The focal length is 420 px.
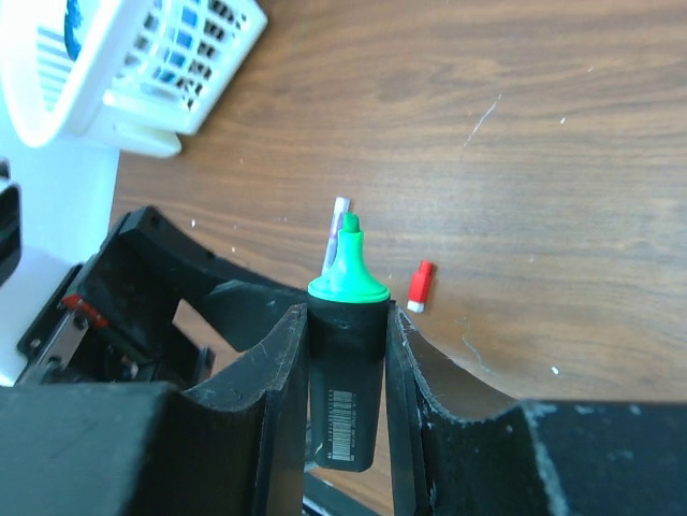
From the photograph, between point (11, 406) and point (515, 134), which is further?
point (515, 134)

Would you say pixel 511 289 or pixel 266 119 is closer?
pixel 511 289

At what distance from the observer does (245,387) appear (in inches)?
3.11

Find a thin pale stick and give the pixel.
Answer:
(338, 227)

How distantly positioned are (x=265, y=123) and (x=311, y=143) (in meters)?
0.078

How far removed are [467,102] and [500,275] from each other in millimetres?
142

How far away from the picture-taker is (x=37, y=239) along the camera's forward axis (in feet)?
2.044

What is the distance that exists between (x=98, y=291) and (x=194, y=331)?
1.175ft

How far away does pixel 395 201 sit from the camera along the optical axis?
370 mm

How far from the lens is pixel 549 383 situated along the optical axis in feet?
0.954

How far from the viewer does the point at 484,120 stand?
0.329 m

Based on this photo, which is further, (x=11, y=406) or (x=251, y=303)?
(x=251, y=303)

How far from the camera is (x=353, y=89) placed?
405mm

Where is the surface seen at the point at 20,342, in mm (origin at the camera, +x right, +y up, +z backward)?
(-123, -29, -155)

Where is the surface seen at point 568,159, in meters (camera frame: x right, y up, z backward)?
(0.151, 0.073, -0.293)

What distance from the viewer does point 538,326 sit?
0.973 feet

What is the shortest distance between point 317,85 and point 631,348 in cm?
36.0

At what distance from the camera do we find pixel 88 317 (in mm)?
176
